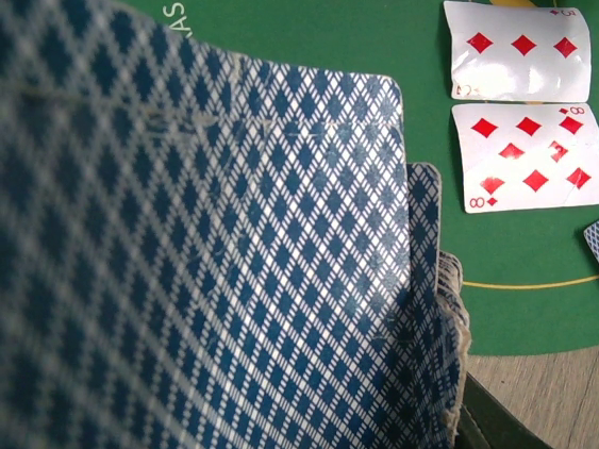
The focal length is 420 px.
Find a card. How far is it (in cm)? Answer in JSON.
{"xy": [521, 54], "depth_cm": 23.1}
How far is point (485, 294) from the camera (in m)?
0.221
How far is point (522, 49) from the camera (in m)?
0.231
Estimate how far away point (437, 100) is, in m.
0.230
